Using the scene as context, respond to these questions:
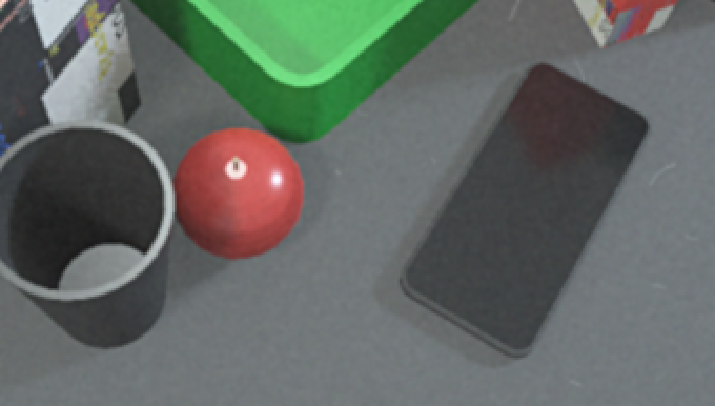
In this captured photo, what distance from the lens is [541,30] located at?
0.624m

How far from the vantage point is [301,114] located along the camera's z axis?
0.560 metres

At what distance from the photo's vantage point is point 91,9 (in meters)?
0.481

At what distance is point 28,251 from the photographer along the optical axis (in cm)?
50.4

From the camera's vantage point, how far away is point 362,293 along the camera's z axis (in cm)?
56.2

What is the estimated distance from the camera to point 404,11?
0.551m

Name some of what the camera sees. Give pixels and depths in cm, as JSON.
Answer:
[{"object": "cup", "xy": [83, 228], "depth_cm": 53.9}]

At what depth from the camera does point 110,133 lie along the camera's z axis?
470 mm
